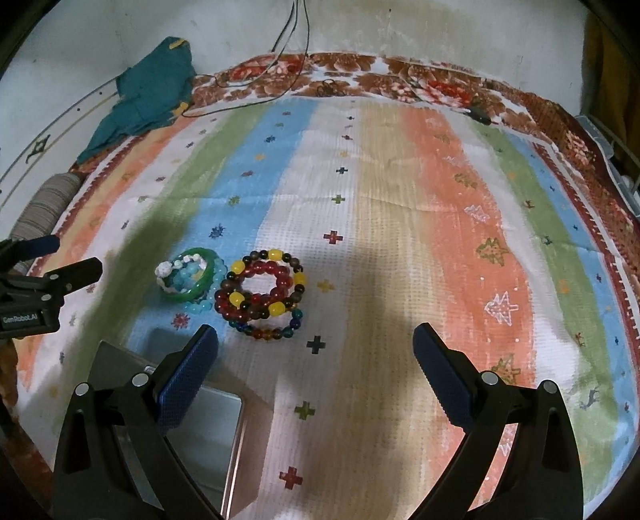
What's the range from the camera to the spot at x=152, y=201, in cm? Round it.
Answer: 33 centimeters
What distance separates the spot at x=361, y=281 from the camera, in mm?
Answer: 231 millimeters
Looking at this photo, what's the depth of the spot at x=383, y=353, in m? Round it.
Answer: 0.19 meters
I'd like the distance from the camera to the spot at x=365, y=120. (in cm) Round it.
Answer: 44 centimeters
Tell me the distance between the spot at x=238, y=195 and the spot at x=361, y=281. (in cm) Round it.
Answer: 21 centimeters
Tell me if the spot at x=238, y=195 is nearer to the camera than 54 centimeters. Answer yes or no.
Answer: yes
